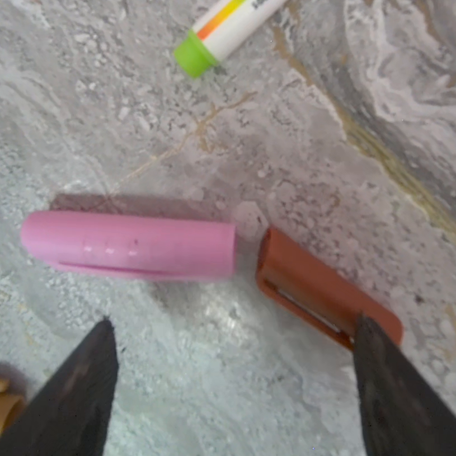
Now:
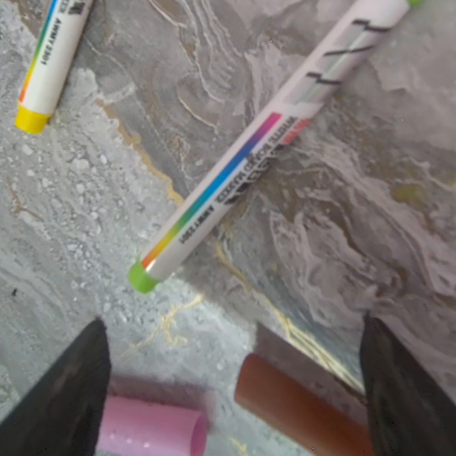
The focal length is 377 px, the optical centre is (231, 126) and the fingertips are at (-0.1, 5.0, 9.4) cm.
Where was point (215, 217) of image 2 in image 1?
out of view
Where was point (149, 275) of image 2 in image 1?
[206, 49]
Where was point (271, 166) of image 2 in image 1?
out of view
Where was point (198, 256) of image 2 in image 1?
[252, 46]
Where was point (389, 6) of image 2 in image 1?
out of view
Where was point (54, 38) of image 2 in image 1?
out of view
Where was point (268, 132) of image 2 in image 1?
out of view
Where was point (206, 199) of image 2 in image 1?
out of view
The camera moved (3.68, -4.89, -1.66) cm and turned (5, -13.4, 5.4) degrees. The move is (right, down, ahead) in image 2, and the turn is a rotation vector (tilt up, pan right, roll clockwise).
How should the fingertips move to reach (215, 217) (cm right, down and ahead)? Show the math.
Same point in image 1: out of view, so can't triangulate
Depth by eye ~ 10.1 cm
Right of the camera = (x - centre x) * depth / focal length = (215 - 231) * 10.1 / 377 = -0.4 cm
Down from the camera = (y - centre y) * depth / focal length = (217 - 126) * 10.1 / 377 = 2.4 cm
Offset = (right, down, depth) - fingertips = (-0.4, 2.4, 10.1) - (-0.1, 5.0, 9.4) = (-0.3, -2.6, 0.7) cm
Between the fingers? no
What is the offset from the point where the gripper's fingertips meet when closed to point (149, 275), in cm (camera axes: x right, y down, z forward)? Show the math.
Same point in image 1: (206, 49)
Lens distortion: small
With the camera's turn undone = (206, 49) rotated by (-5, 13.4, -5.4) degrees = (289, 81)
Shift in y = 81 - 275 = -194 px
Pixels from centre = 81 - 126 = -45 px
Depth = (focal length * move down - pixels from centre * move ahead) / shift = (377 * (-4.89) - (-45) * (-1.66)) / (-194) = (-1843.53 - 74.7) / (-194) = -1918.23 / (-194) = 9.9 cm
Right of the camera ~ -2.1 cm
Down from the camera ~ 3.7 cm
Offset = (right, down, depth) - fingertips = (-2.1, 3.7, 9.9) - (-0.1, 5.0, 9.4) = (-2.0, -1.3, 0.5) cm
Between the fingers? maybe
